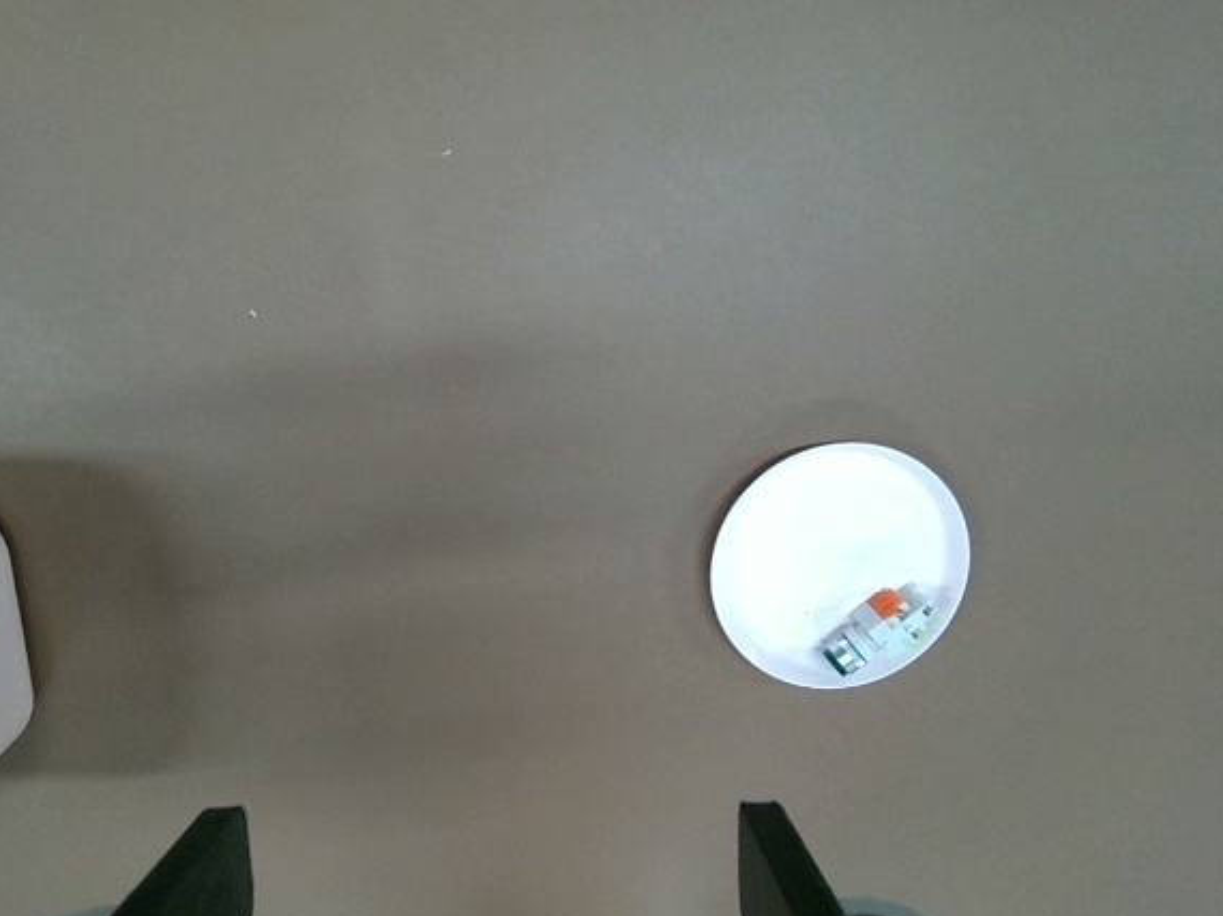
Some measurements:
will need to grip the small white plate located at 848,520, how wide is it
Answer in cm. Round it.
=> 19 centimetres
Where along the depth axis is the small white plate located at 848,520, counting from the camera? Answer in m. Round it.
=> 0.60 metres
